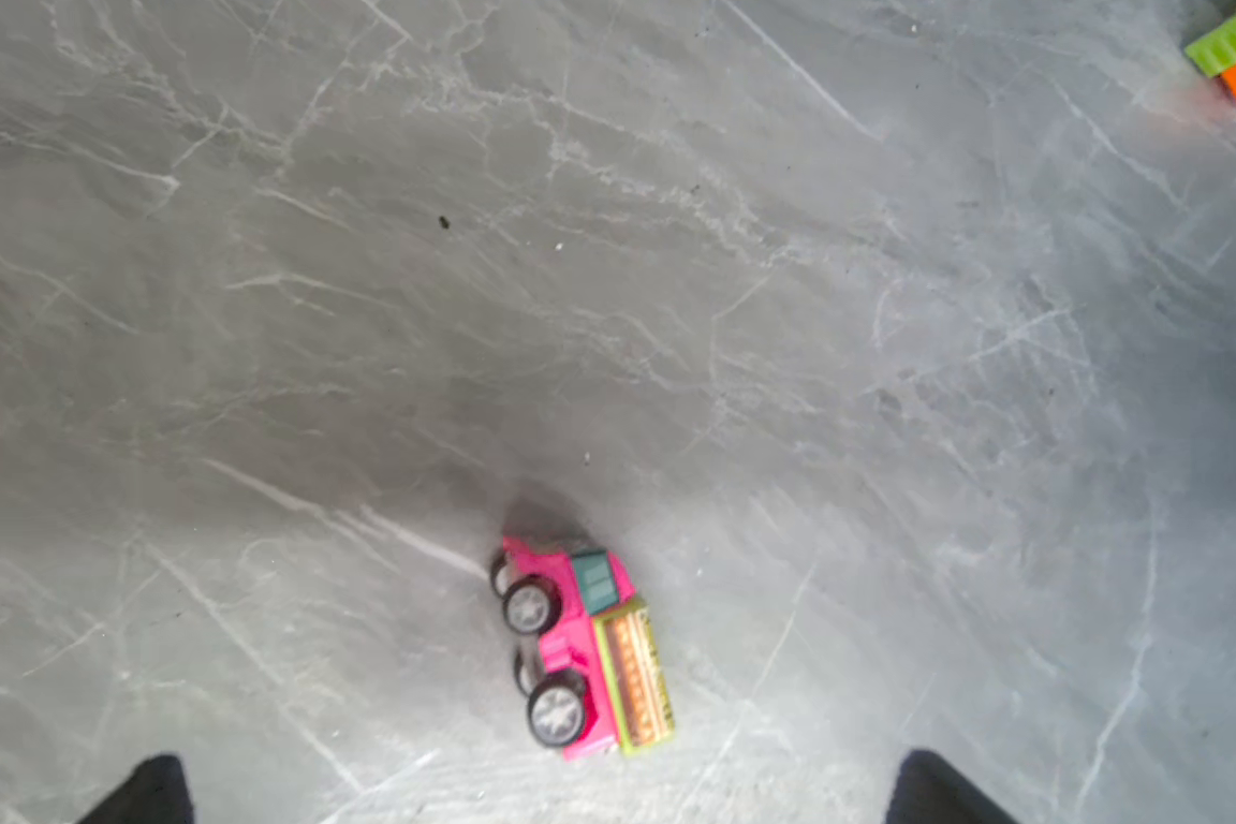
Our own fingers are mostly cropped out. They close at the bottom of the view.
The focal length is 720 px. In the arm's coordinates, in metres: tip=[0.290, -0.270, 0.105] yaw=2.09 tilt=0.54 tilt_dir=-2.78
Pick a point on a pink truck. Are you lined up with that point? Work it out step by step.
Pink truck: at (589, 675)
Going straight down, the gripper lands at: (506, 621)
Gap right in the picture: about 0.018 m
Gap up in the picture: about -0.005 m
Picture right, in the arm's axes = (cos(yaw), sin(yaw)) = (cos(2.09), sin(2.09)) = (-0.496, 0.868)
Picture up, in the arm's axes = (-sin(yaw), cos(yaw)) = (-0.868, -0.496)
Move = gap right * picture right + gap up * picture up = 0.018 * (-0.496, 0.868) + (-0.005) * (-0.868, -0.496) = (-0.005, 0.018) m
New position = tip + move = (0.290, -0.270) + (-0.005, 0.018) = (0.285, -0.252) m
Length of the move = sqrt((-0.005)^2 + 0.018^2) = 0.019 m
Lined up (within 0.02 m)? 0.019 < 0.02, so yes
